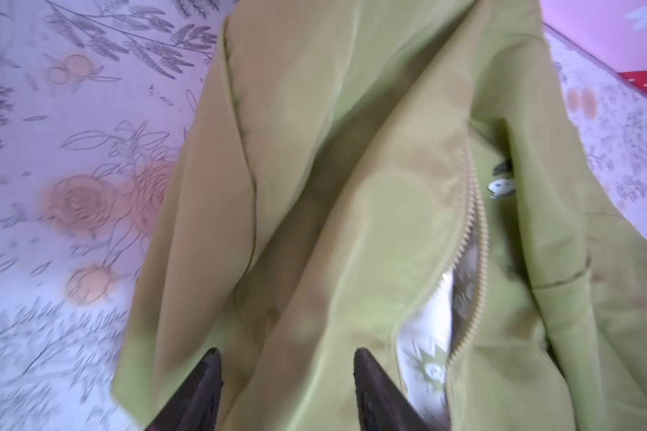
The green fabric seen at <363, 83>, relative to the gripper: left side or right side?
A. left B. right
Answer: B
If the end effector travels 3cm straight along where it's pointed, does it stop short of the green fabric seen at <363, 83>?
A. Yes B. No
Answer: A
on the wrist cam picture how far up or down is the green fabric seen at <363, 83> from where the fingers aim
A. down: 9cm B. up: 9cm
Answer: B
